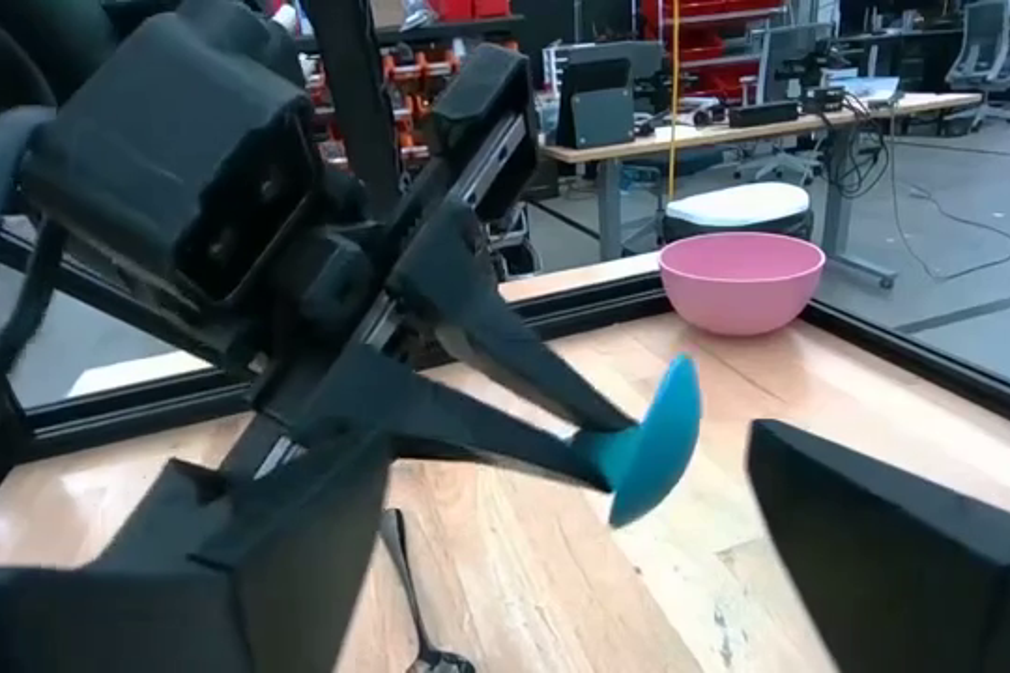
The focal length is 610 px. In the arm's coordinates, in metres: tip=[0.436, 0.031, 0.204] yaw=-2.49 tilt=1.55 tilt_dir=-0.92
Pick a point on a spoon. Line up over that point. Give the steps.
Spoon: pixel (657, 449)
Spot straight below the gripper: below the picture
Gap right in the picture ≈ 0.019 m
Gap up in the picture ≈ 0.015 m
Picture right, in the arm's axes = (cos(yaw), sin(yaw)) = (cos(-2.49), sin(-2.49)) = (-0.795, -0.606)
Picture up, in the arm's axes = (-sin(yaw), cos(yaw)) = (0.606, -0.795)
Move = gap right × picture right + gap up × picture up = 0.019 × (-0.795, -0.606) + 0.015 × (0.606, -0.795) = (-0.006, -0.023) m
Target = tip + move = (0.436, 0.031) + (-0.006, -0.023) = (0.430, 0.008) m
Distance to move = √((-0.006)² + (-0.023)²) = 0.024 m
Lined up already (within 0.02 m)? 0.024 ≥ 0.02, so no
